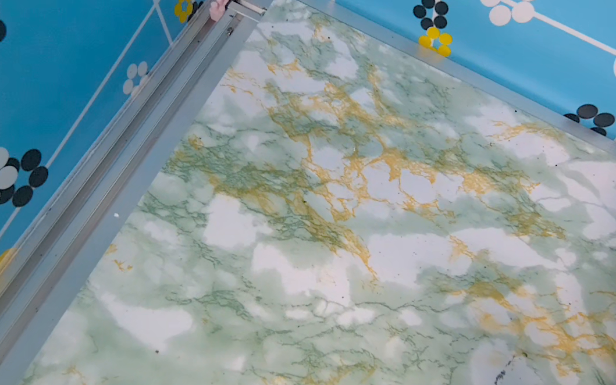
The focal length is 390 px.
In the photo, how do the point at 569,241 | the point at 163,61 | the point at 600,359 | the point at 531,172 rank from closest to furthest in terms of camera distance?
the point at 600,359, the point at 569,241, the point at 531,172, the point at 163,61

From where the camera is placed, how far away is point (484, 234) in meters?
0.34

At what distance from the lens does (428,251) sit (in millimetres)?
327

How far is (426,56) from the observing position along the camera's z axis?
42.1 cm

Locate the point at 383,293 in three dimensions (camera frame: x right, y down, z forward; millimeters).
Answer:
(64, 79, 311)

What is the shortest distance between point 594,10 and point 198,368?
1.417ft

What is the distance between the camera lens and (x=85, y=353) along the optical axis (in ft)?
0.93

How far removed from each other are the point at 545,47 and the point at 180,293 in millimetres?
397

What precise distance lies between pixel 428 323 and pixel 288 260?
0.12 meters

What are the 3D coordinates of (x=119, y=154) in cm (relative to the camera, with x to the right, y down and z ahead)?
(-16.6, -3.0, 37.9)

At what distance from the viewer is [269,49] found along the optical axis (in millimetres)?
398

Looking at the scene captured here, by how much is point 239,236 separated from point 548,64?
346 mm

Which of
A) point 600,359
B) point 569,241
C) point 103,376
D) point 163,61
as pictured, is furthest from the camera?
point 163,61

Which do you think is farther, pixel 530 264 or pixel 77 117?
pixel 77 117

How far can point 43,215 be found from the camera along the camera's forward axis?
1.187 feet

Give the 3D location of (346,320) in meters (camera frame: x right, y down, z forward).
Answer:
(0.033, 0.096, 0.301)

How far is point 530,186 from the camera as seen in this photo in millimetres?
359

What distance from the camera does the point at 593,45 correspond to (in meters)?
0.35

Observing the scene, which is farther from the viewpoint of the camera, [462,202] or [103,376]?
[462,202]

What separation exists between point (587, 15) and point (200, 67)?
1.185 feet

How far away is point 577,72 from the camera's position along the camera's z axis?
0.38m

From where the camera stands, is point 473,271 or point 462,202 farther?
point 462,202

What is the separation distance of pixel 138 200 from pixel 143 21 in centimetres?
16.4
